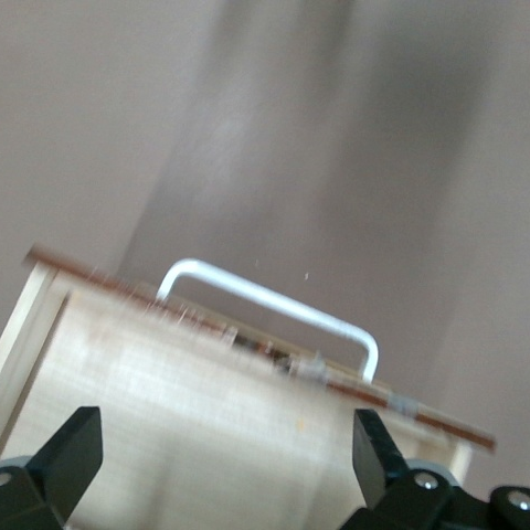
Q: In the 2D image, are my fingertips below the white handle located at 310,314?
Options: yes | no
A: yes
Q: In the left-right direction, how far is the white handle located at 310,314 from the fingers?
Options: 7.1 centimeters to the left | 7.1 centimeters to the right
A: 7.1 centimeters to the right
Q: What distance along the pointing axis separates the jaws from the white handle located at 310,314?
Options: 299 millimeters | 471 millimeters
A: 299 millimeters
